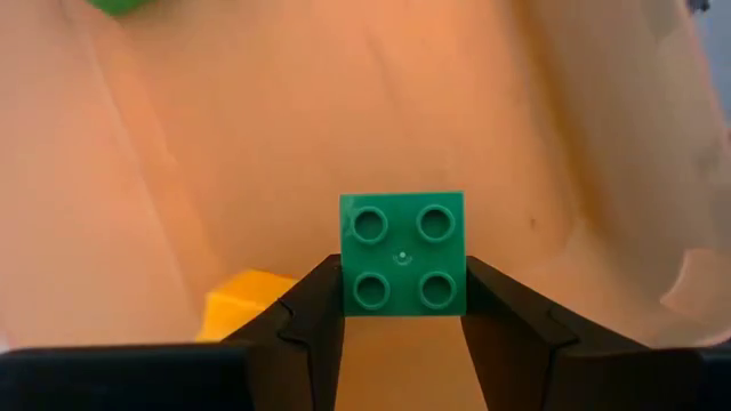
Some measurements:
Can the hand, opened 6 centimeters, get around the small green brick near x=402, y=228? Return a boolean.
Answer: True
